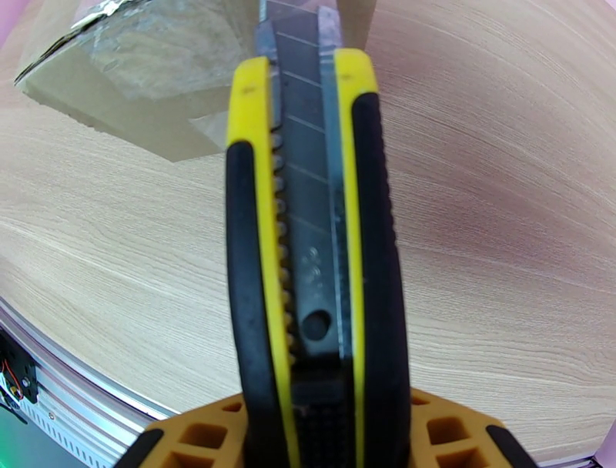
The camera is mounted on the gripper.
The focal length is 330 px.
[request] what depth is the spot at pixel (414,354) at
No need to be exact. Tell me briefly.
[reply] 23 centimeters.
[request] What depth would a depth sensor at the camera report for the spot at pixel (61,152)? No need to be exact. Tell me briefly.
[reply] Close to 22 centimeters.
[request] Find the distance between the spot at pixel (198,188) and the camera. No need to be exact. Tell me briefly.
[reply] Around 22 centimeters.
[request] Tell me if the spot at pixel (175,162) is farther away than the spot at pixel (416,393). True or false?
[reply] true
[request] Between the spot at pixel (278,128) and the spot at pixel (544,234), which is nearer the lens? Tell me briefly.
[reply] The spot at pixel (278,128), by the look of it.
